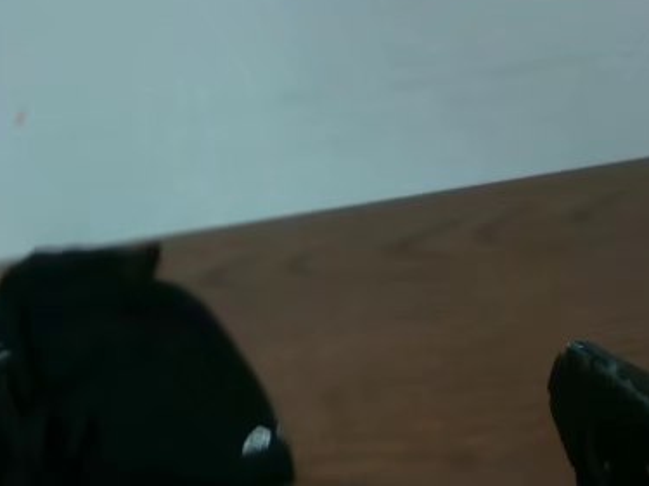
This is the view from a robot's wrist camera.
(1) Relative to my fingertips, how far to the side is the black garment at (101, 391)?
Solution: 142 mm to the left
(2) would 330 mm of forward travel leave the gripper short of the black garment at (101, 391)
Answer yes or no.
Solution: No
